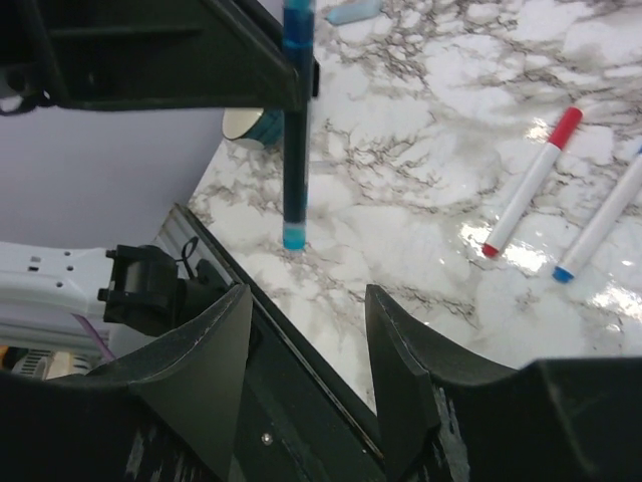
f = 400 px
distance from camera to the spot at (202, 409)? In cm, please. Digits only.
8.8
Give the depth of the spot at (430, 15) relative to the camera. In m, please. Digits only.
0.429
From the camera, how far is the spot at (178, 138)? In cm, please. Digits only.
68.0
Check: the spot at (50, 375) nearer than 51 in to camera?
Yes
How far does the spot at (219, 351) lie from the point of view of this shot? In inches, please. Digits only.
4.0
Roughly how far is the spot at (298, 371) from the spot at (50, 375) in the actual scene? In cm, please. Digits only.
60.1
